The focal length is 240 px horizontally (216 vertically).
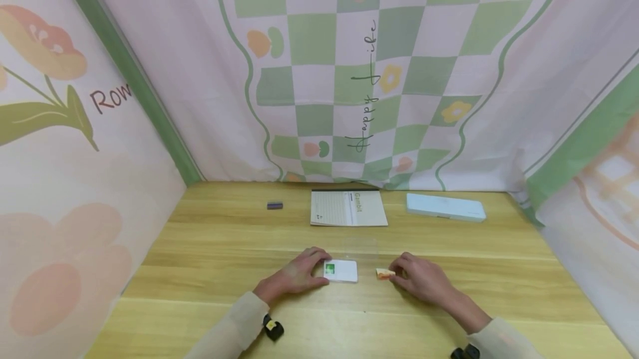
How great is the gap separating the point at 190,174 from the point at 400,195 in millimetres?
667

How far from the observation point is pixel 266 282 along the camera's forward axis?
0.483 m

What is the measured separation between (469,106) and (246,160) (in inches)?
22.96

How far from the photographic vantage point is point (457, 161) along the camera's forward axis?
676 mm

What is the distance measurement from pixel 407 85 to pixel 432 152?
9.19 inches

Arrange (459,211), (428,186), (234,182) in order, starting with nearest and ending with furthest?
1. (459,211)
2. (428,186)
3. (234,182)

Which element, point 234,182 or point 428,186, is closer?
point 428,186

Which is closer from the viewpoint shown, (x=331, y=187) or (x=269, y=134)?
(x=269, y=134)

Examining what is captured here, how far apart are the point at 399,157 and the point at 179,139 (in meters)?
0.617

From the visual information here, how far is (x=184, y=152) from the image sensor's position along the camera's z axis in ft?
2.346

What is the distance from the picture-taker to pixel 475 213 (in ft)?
2.103

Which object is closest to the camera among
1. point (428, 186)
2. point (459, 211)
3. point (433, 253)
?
point (433, 253)

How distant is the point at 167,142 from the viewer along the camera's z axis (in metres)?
0.654

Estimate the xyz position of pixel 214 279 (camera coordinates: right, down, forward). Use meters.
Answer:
(-0.222, 0.265, 0.566)

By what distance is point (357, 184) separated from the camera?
0.769 m

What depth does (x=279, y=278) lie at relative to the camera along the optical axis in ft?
1.590

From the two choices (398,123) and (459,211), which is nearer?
(398,123)

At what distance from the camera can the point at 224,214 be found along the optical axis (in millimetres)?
707

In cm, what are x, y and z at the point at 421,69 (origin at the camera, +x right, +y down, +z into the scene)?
(23.5, -25.1, 48.9)

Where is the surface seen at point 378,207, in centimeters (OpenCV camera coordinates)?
(20.5, 8.9, 68.8)

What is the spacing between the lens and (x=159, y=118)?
0.606 m

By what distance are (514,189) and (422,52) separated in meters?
0.547

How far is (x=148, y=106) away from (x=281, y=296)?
1.916ft
